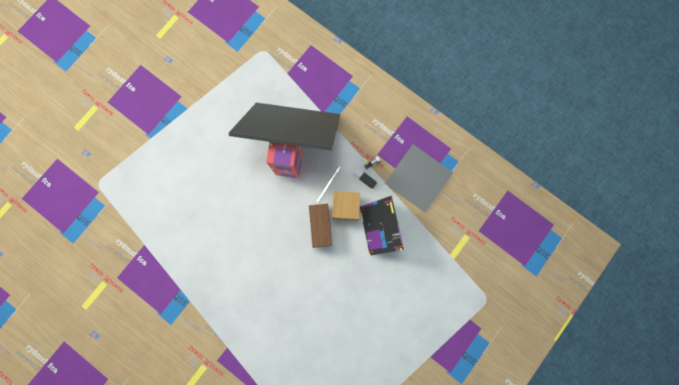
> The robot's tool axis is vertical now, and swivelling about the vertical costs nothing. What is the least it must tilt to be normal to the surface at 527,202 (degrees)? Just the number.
0
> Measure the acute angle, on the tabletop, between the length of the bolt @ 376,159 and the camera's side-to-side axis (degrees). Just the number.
34
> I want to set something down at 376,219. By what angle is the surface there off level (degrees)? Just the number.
59
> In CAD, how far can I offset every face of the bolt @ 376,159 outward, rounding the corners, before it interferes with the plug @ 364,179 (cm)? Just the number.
0.6
